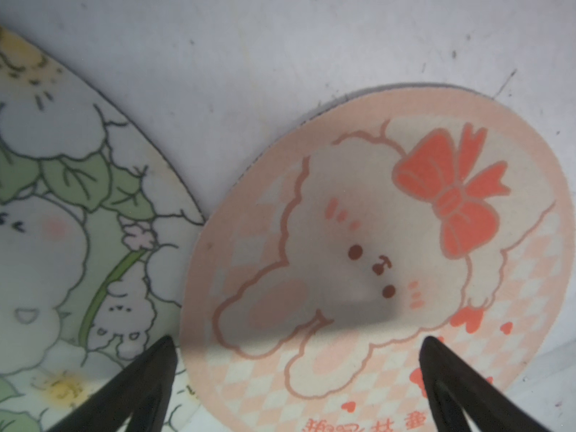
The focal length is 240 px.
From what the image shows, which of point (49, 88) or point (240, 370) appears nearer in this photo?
point (49, 88)

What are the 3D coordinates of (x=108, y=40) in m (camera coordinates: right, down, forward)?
(-0.046, -0.043, 0.065)

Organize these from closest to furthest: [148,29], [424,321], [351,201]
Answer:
[148,29]
[351,201]
[424,321]

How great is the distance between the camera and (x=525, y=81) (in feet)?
0.259

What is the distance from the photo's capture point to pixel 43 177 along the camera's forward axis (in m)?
0.073

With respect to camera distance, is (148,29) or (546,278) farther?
(546,278)

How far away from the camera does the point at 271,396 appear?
0.111 metres

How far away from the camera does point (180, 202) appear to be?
0.080 m

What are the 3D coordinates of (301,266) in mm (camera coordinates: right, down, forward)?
(5, 18, 92)

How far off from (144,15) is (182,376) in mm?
115

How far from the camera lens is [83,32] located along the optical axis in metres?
0.064

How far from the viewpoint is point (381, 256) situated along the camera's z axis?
9.5 cm

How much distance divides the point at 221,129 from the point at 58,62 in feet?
0.137

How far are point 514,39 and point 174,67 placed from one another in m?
0.107

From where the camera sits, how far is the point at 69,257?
0.082 metres

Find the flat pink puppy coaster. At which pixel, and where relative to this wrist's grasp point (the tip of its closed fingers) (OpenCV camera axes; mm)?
[372, 243], offset (27, -39, -3)

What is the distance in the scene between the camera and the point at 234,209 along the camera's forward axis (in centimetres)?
8.2
